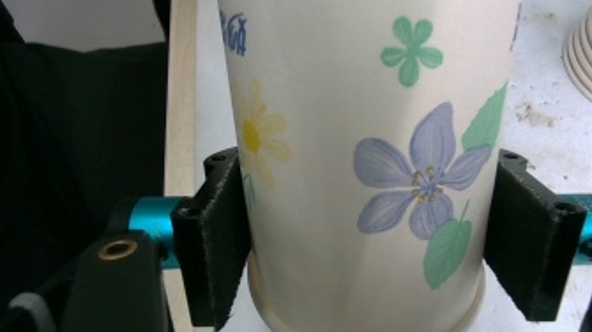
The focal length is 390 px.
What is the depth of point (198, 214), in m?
0.076
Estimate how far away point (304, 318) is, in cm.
8.8
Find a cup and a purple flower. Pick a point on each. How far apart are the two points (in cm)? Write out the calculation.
Cup: at (368, 64), depth: about 6.1 cm
Purple flower: at (417, 179), depth: about 7.1 cm
Offset in the image plane: about 2.1 cm
Depth offset = 7.1 - 6.1 = 1.0 cm
Distance = sqrt(offset in the image plane^2 + depth offset^2) = sqrt(2.1^2 + 1.0^2) = 2.3 cm
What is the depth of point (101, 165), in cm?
29.7
